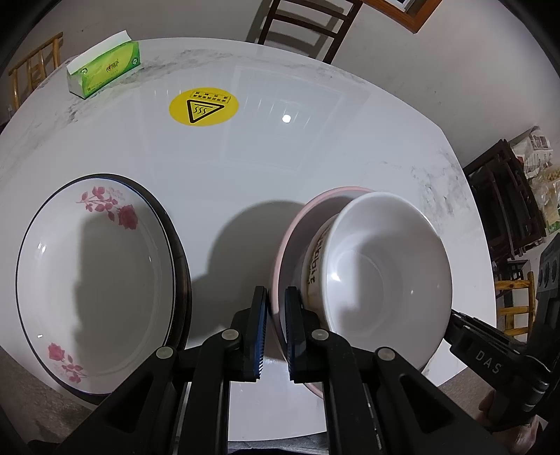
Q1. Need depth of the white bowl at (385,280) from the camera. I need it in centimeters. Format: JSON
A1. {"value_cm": 15.9}

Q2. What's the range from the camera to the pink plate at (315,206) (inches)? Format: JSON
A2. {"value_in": 5.4}

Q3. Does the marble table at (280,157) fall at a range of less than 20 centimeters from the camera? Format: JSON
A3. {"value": false}

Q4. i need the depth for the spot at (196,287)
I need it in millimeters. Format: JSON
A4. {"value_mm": 168}

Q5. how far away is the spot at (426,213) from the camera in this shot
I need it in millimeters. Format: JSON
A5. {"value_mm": 300}

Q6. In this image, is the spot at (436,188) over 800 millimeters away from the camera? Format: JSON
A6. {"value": false}

